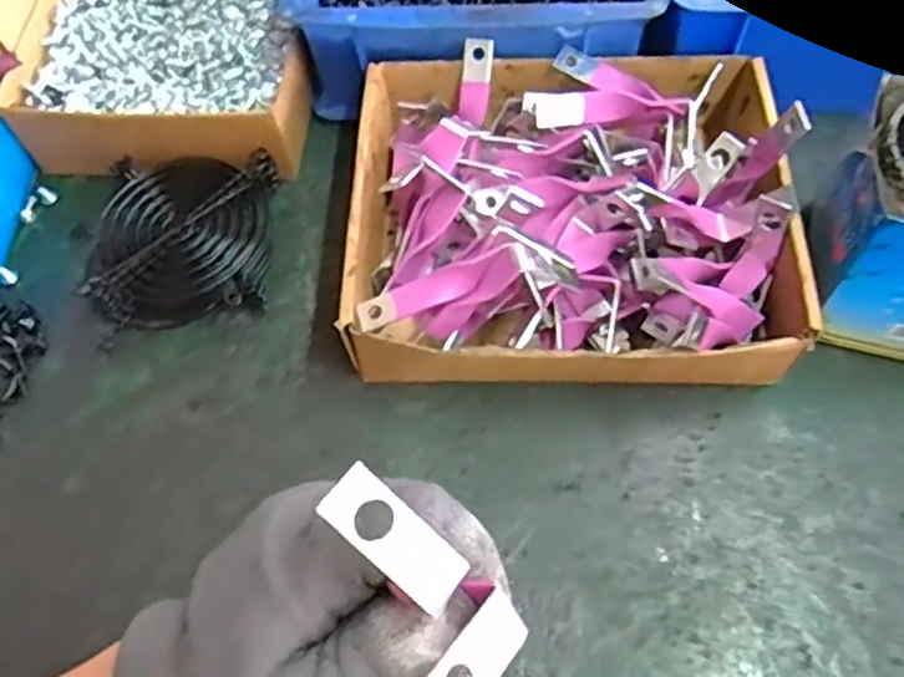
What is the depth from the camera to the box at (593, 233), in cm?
39.8
